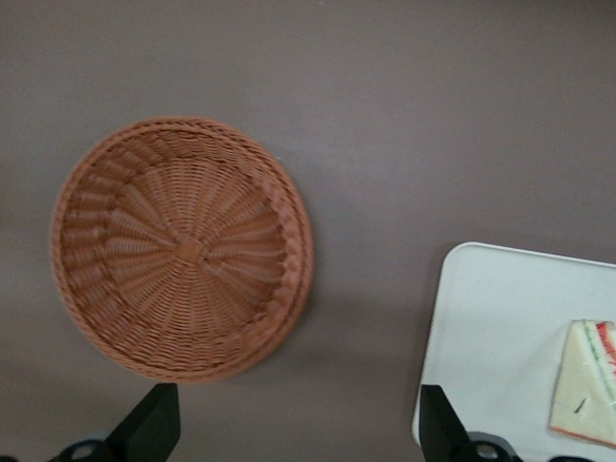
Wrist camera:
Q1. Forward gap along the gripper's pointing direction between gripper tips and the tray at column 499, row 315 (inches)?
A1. 12.7 inches

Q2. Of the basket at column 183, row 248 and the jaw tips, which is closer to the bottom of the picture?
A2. the jaw tips

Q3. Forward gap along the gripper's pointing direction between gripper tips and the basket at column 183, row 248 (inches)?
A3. 12.8 inches

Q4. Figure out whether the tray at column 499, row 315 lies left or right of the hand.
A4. right

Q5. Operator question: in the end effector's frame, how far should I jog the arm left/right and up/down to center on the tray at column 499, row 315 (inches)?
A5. right by 8.5 inches and down by 2.8 inches

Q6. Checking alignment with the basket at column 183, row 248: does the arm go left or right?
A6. left

